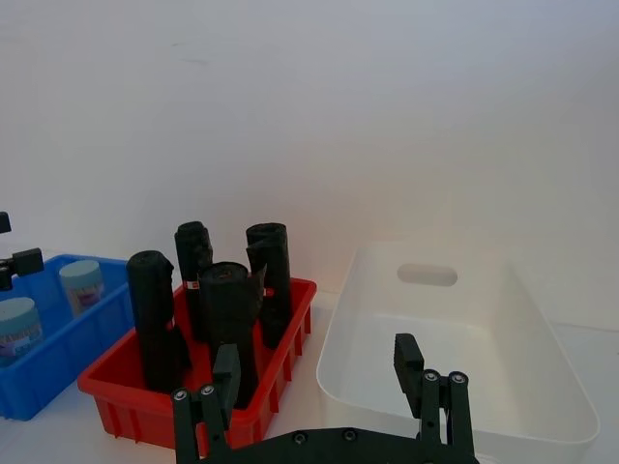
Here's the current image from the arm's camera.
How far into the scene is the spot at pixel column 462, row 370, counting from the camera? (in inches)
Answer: 17.4
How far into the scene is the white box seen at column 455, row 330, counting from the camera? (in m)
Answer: 0.508
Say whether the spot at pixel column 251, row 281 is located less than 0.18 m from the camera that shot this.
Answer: No.
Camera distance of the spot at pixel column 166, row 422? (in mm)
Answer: 342
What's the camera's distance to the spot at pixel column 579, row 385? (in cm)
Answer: 27.5
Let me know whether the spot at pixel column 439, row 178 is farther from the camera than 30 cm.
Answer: Yes.
